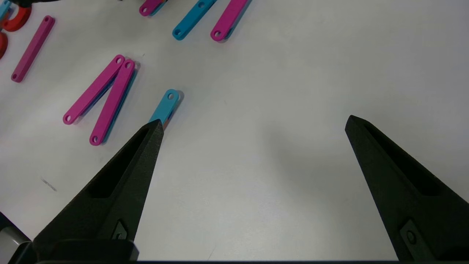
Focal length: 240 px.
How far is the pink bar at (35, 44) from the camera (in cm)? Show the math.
True size ≈ 12.6 cm
Edges: (15, 81), (51, 16)
Size in pixels = √((51 - 15)² + (81 - 16)²) = 74 px
Depth = focal length × true size / size in pixels = 240 × 12.6 / 74 = 40.9 cm
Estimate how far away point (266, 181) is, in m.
0.261
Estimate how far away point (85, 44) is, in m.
0.382
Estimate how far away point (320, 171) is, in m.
0.249
